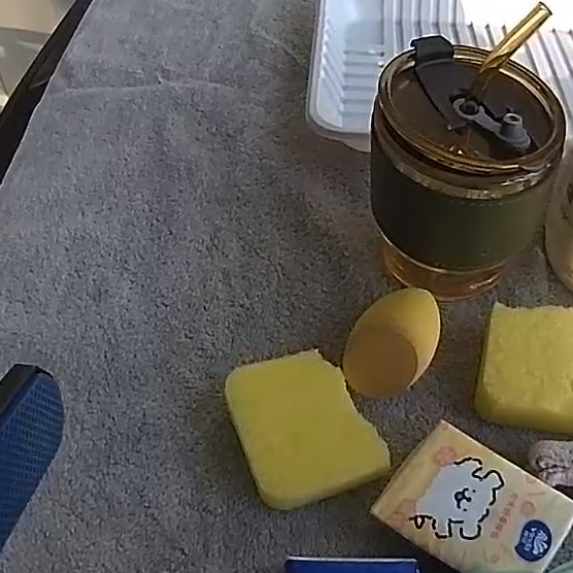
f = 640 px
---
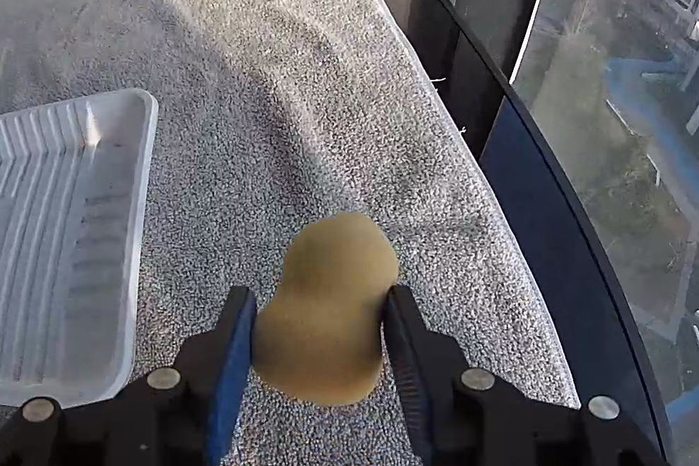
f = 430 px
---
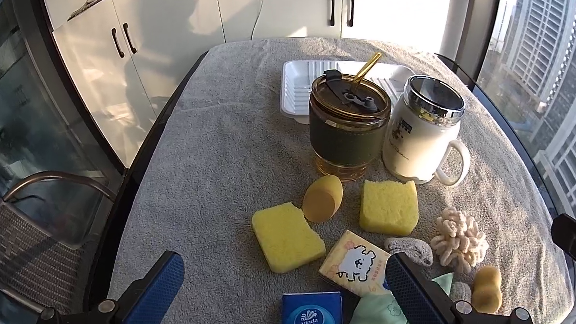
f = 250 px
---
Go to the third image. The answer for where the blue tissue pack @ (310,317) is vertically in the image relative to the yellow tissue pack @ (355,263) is down.
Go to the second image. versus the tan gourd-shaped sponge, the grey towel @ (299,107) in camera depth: farther
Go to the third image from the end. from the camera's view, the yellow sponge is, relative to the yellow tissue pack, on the left.
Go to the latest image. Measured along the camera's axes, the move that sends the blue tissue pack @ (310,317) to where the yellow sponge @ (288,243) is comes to 18 millimeters left, 55 millimeters up and 46 millimeters forward.
